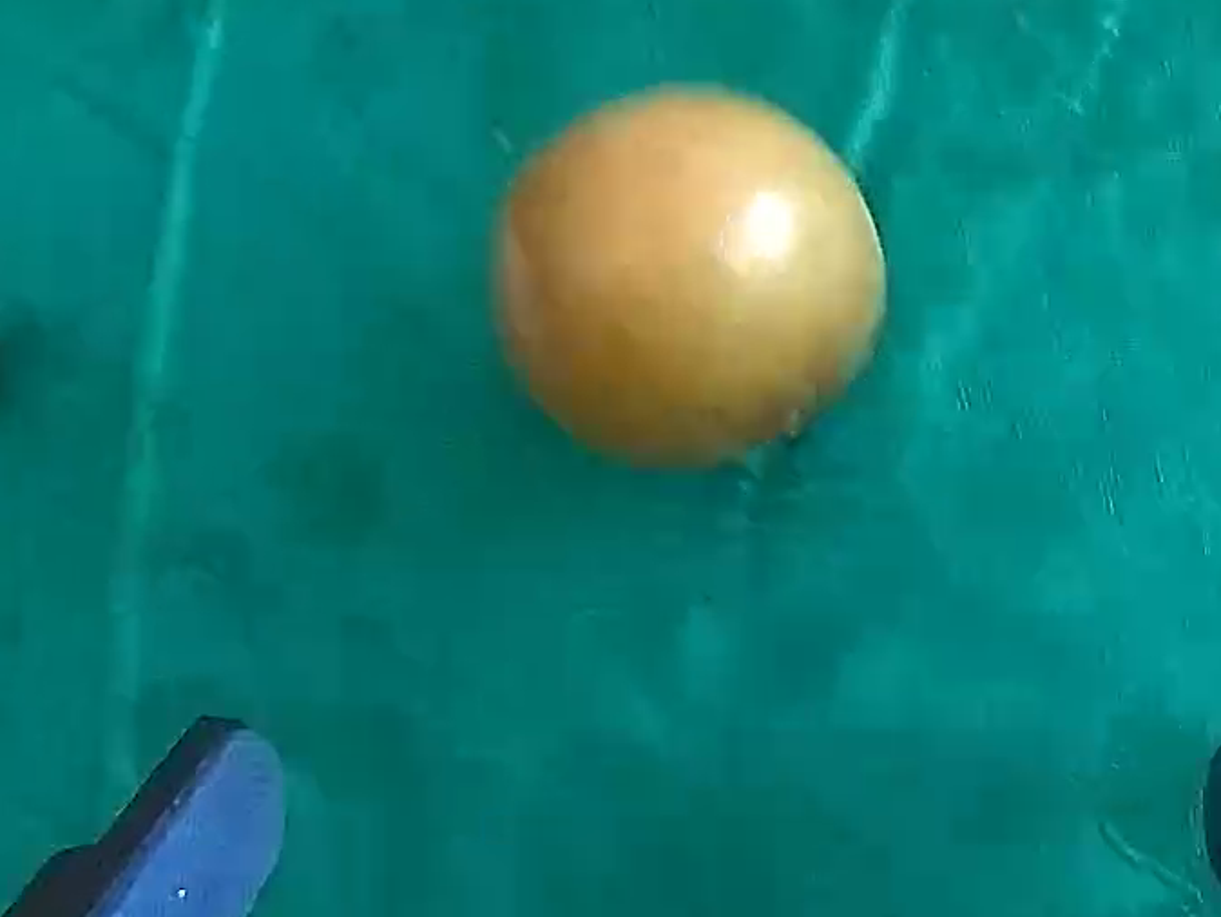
Query: Depth estimate for the yellow round fruit located at [692, 279], please. Give it in inches. Leave out the unit.
Result: 4.8
Query: Does the yellow round fruit located at [692, 279] surpass 1.2 in in width? Yes or no?
Result: Yes
